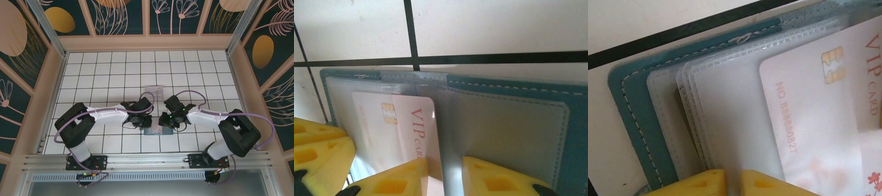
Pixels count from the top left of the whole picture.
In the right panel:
> move needed by the fingertips to reach the pale pink card at <833, 116>, gripper frame
[A] left: 1.4 in, up: 0.7 in, forward: 0.6 in [B] right: 1.4 in, up: 0.7 in, forward: 0.6 in
[B]
